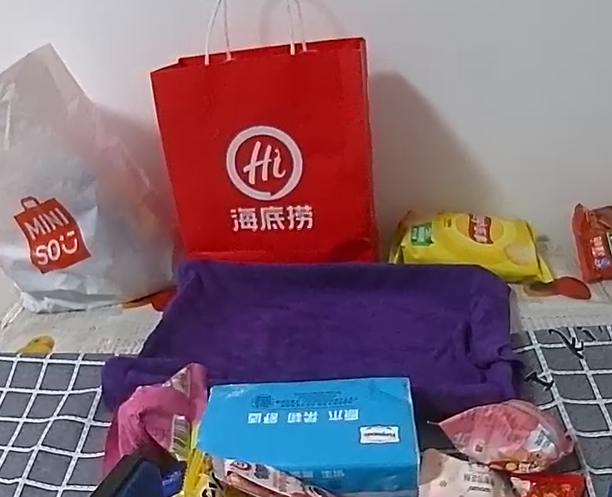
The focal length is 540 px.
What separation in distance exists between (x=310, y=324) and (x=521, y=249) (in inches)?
10.40

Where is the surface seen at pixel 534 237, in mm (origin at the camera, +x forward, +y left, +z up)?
(628, -284, 18)

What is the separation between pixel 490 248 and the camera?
23.45 inches

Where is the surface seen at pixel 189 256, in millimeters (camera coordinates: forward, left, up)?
(641, 142, -8)

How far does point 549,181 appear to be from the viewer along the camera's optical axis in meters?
0.661

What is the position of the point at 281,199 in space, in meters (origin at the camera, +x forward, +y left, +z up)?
(0.591, 0.027, 0.054)

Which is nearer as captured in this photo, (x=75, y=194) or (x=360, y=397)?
(x=360, y=397)

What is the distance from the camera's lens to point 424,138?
2.168 ft

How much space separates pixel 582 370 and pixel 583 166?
1.088 ft

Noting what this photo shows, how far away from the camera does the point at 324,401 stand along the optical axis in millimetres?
368

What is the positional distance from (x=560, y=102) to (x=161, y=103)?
48.4 cm

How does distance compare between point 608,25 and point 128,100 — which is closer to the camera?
point 608,25

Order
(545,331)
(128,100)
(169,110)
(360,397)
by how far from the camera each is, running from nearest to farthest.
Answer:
(360,397) < (545,331) < (169,110) < (128,100)

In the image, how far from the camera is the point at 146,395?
15.21 inches

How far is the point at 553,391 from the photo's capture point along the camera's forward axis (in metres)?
0.413

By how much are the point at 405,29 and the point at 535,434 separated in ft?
1.603

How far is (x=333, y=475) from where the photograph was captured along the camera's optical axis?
1.065 feet

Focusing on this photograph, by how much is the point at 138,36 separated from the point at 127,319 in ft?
1.177

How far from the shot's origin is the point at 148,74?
0.661m

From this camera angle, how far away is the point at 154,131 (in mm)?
693

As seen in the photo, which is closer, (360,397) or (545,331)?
(360,397)

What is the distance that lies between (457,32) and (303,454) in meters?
0.517

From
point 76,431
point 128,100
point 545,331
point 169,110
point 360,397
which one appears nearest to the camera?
point 360,397
